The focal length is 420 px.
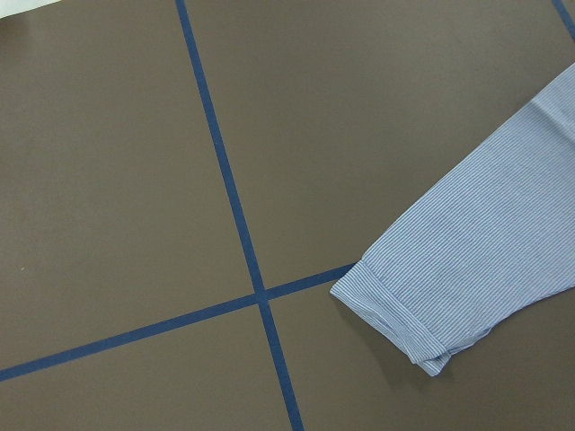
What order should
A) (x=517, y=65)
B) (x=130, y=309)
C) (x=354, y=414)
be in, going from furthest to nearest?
(x=517, y=65) > (x=130, y=309) > (x=354, y=414)

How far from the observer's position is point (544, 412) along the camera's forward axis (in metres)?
0.356

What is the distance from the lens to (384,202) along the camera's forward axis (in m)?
0.409

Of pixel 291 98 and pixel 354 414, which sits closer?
pixel 354 414

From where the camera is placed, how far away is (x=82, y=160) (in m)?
0.433

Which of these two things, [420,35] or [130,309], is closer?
[130,309]

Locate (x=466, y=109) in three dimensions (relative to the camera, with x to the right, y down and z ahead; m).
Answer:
(0.184, -0.112, 0.430)

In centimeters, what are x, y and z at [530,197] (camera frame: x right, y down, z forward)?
(23.3, -1.9, 40.1)

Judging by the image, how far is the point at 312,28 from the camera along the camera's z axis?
1.514 ft

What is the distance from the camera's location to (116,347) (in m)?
0.385

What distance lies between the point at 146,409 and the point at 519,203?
39.4 centimetres

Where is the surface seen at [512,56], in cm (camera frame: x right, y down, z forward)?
(23.9, -17.2, 44.3)

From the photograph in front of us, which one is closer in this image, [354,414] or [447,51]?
[354,414]

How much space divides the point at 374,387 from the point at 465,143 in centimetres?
25.3

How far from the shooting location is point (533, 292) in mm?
379

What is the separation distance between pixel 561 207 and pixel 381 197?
170 mm

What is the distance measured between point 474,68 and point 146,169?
14.11 inches

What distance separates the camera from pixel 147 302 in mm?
394

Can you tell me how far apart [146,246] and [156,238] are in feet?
0.040

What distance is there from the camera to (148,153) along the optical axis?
432mm

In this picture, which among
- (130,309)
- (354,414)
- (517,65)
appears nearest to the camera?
(354,414)

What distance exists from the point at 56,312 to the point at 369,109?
0.367 meters

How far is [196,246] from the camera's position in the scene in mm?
405
